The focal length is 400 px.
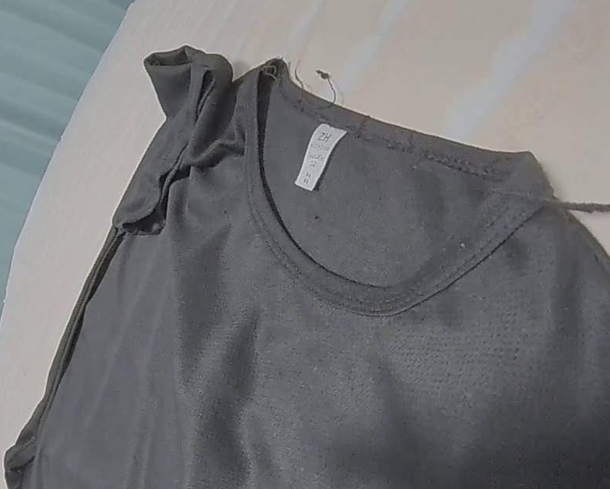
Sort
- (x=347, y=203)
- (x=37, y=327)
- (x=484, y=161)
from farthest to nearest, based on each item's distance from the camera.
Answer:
(x=37, y=327) → (x=347, y=203) → (x=484, y=161)

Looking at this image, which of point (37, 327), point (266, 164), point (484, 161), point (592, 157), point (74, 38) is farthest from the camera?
point (74, 38)

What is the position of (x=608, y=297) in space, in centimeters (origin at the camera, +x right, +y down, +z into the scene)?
(8.0, 1.0, 9.4)

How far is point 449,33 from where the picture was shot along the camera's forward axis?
166 millimetres

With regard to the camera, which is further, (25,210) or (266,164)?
(25,210)

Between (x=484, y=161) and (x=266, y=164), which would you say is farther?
(x=266, y=164)

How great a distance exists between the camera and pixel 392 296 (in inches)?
5.46

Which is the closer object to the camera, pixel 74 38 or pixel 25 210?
pixel 74 38

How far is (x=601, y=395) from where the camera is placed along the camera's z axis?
3.33 inches

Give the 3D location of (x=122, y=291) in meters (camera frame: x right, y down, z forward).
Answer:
(-0.151, 0.035, 0.312)

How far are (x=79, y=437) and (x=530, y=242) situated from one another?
14.01 inches

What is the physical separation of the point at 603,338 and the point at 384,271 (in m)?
0.074

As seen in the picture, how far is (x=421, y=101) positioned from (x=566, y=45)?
0.060 metres

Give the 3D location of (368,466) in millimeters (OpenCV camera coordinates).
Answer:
(23, 72, 119)

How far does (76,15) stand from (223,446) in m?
1.576

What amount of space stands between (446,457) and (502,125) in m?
0.110

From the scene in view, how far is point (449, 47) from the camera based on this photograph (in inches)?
6.45

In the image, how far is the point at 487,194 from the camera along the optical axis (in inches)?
5.00

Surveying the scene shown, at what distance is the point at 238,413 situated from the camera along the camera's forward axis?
168 millimetres

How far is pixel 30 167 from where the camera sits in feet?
4.748

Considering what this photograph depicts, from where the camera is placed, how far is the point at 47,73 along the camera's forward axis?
1.282m

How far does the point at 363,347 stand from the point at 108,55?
116.3 centimetres

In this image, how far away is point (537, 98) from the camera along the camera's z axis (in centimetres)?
13.0
